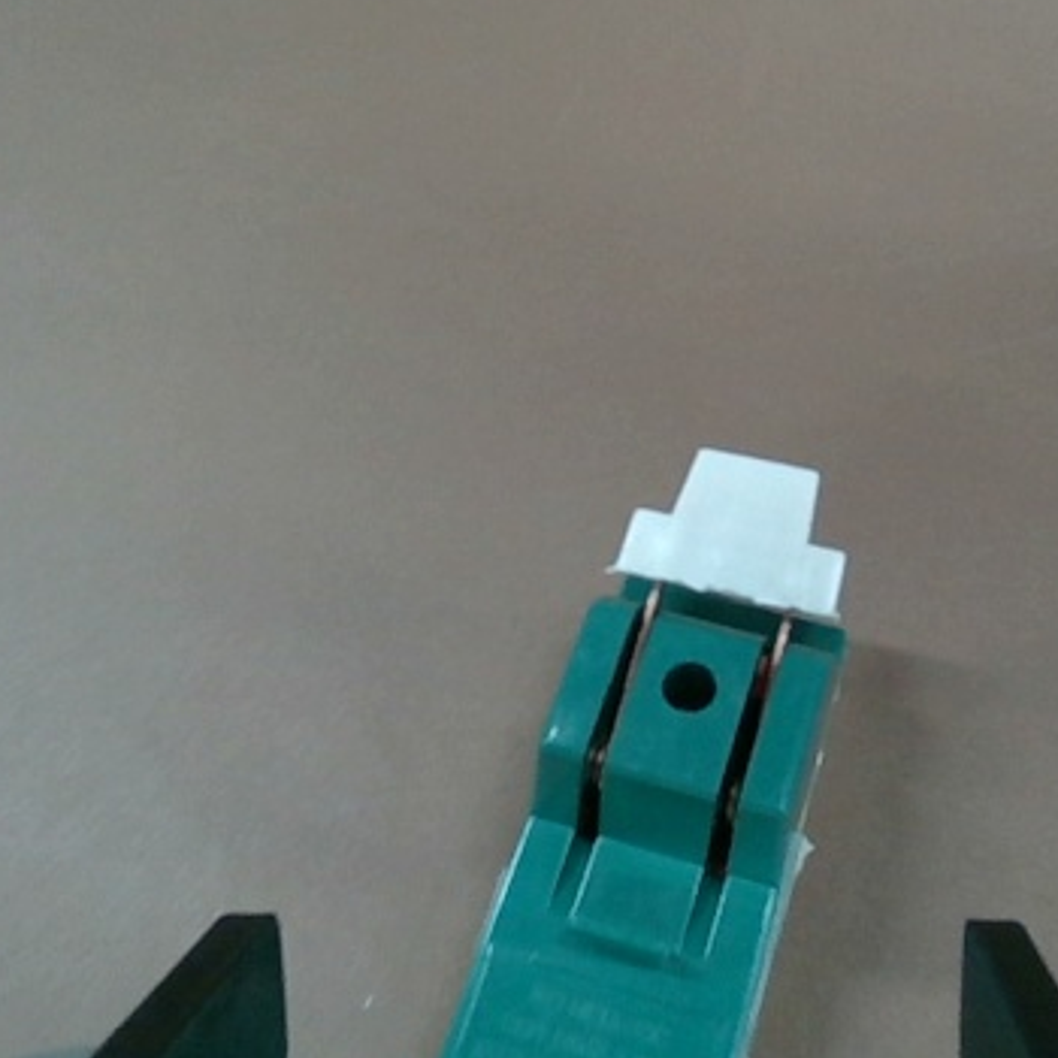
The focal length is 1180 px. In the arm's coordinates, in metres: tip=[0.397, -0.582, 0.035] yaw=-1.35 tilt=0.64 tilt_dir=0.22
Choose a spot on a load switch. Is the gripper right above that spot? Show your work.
Load switch: at (642, 989)
Spot straight below the gripper: (630, 1011)
Error right in the image ≈ 0.002 m
Error up in the image ≈ 0.003 m
Image right, in the arm's axes = (cos(yaw), sin(yaw)) = (cos(-1.35), sin(-1.35)) = (0.219, -0.976)
Image up, in the arm's axes = (-sin(yaw), cos(yaw)) = (0.976, 0.219)
Move = error right × image right + error up × image up = 0.002 × (0.219, -0.976) + 0.003 × (0.976, 0.219) = (0.003, -0.001) m
Target = tip + move = (0.397, -0.582) + (0.003, -0.001) = (0.400, -0.583) m
Distance to move = √(0.003² + (-0.001)²) = 0.003 m
Lined up (within 0.02 m)? 0.003 < 0.02, so yes
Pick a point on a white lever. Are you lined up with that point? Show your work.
White lever: at (733, 530)
Spot straight below the gripper: (630, 1011)
Error right in the image ≈ 0.018 m
Error up in the image ≈ 0.075 m
Image right, in the arm's axes = (cos(yaw), sin(yaw)) = (cos(-1.35), sin(-1.35)) = (0.219, -0.976)
Image up, in the arm's axes = (-sin(yaw), cos(yaw)) = (0.976, 0.219)
Move = error right × image right + error up × image up = 0.018 × (0.219, -0.976) + 0.075 × (0.976, 0.219) = (0.077, -0.001) m
Target = tip + move = (0.397, -0.582) + (0.077, -0.001) = (0.474, -0.583) m
Distance to move = √(0.077² + (-0.001)²) = 0.077 m
Lined up (within 0.02 m)? 0.077 ≥ 0.02, so no
